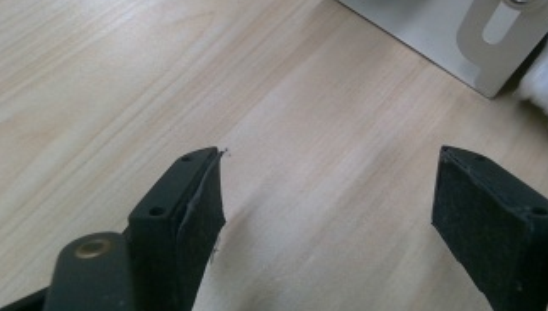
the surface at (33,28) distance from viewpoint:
16.7 centimetres
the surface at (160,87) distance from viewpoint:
14.9 centimetres
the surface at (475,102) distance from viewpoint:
13.7 centimetres
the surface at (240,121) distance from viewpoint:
13.9 centimetres
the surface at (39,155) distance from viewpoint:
13.8 centimetres
